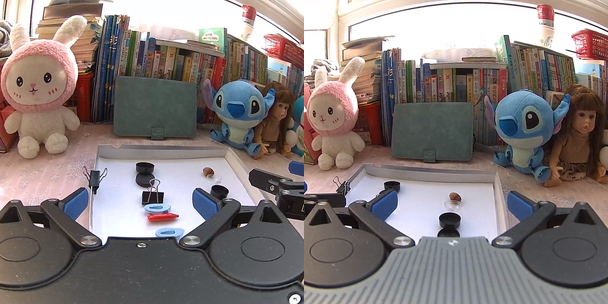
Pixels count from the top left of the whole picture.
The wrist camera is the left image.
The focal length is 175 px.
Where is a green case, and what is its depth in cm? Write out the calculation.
Pixel: (155, 107)
Opposite edges: (153, 139), (157, 78)
Size in the image = √((157 − 153)² + (139 − 78)²) = 61 px
True size ≈ 15.7 cm
Distance from the camera = focal length × true size ÷ size in the image = 175 × 15.7 ÷ 61 = 45.0 cm
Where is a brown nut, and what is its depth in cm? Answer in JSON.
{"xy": [208, 171], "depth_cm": 33.1}
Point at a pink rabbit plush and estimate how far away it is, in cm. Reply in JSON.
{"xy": [40, 94], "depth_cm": 27.4}
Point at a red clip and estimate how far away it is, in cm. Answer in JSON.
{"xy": [162, 217], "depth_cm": 23.8}
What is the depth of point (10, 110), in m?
0.306
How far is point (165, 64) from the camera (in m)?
0.447
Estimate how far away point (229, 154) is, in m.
0.384
